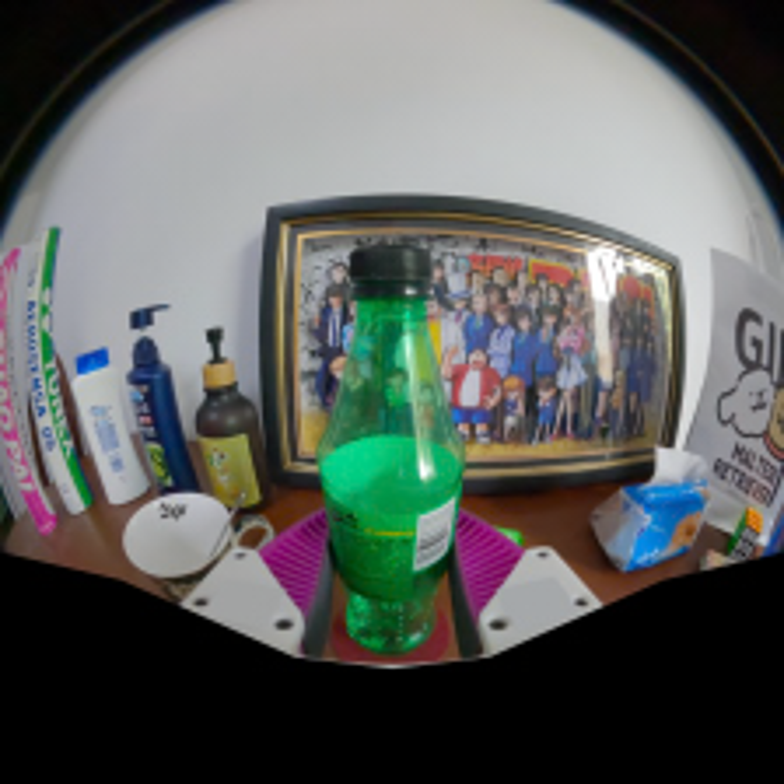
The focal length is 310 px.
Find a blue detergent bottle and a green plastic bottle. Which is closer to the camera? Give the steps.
Blue detergent bottle: pixel (152, 386), depth ≈ 25.4 cm
Green plastic bottle: pixel (390, 456), depth ≈ 9.0 cm
Depths: 9.0 < 25.4
Closer to the camera: green plastic bottle
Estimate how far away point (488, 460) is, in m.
0.353
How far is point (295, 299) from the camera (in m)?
0.337
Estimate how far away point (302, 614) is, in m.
0.067
